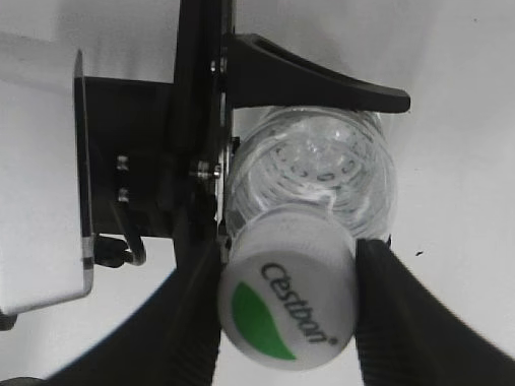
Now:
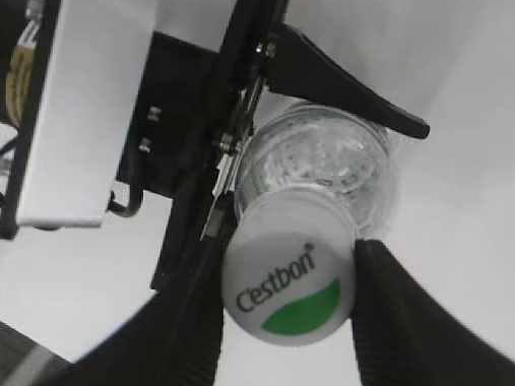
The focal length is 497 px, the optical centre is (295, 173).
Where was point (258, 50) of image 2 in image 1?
[212, 69]
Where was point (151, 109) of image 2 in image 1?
[119, 158]
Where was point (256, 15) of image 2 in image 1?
[201, 35]
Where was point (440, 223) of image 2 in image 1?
[458, 189]
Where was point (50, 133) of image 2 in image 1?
[4, 218]
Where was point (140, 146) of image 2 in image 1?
[119, 198]
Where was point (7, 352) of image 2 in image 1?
out of view
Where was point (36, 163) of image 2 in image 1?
[0, 250]
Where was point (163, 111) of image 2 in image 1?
[129, 158]
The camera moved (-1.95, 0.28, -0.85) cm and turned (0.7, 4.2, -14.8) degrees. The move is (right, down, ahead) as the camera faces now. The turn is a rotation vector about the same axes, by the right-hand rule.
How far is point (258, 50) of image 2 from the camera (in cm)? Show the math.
Match in image 1: (212, 69)
Lens distortion: small
Without the rotation = (212, 69) rotated by (-0.7, -4.2, 14.8) degrees = (204, 51)
Shift in x = 204 - 258 = -54 px
Pixels from centre = 204 - 295 = -91 px
Depth = (focal length * move right - pixels from centre * move ahead) / shift = (497 * (-1.95) - (-91) * (-0.85)) / (-54) = (-969.15 - 77.35) / (-54) = -1046.5 / (-54) = 19.4 cm
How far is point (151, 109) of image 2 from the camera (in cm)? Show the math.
Match in image 1: (119, 158)
Lens distortion: small
Without the rotation = (119, 158) rotated by (-0.7, -4.2, 14.8) degrees = (87, 113)
Shift in x = 87 - 151 = -64 px
Pixels from centre = 87 - 295 = -208 px
Depth = (focal length * move right - pixels from centre * move ahead) / shift = (497 * (-1.95) - (-208) * (-0.85)) / (-64) = (-969.15 - 176.8) / (-64) = -1145.95 / (-64) = 17.9 cm
